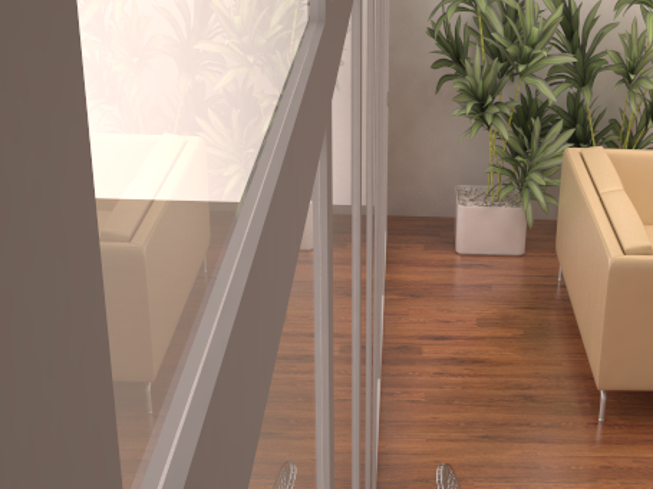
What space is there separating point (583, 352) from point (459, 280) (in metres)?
1.13

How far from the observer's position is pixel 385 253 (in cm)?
741

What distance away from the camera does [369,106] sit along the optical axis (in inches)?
129

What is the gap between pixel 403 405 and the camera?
231 inches

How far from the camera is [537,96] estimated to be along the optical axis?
809 cm

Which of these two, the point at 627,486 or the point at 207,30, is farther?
the point at 627,486

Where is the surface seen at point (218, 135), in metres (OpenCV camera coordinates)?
(-0.05, -0.05, 0.56)

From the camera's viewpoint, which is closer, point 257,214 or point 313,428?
point 257,214

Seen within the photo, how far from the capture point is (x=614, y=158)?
7006mm

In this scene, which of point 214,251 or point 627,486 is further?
point 627,486

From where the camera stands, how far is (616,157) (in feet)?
23.0

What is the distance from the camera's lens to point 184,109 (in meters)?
0.48

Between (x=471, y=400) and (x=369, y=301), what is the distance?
2.51 metres

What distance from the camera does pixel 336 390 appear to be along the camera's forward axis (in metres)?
1.68

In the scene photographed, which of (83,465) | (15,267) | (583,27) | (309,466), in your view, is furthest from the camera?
(583,27)

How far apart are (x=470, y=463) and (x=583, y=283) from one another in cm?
128

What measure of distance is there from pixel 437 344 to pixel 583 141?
78.6 inches

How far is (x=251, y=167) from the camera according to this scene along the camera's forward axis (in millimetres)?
689

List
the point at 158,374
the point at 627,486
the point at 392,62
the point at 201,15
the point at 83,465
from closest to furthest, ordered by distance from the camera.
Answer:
the point at 83,465
the point at 158,374
the point at 201,15
the point at 627,486
the point at 392,62

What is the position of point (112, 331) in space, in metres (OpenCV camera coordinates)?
(-0.06, 0.02, 0.36)

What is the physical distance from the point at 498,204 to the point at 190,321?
7357mm

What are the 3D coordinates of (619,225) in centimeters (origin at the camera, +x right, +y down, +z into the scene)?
(134, -9, 576)

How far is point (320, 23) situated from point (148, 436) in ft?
2.76
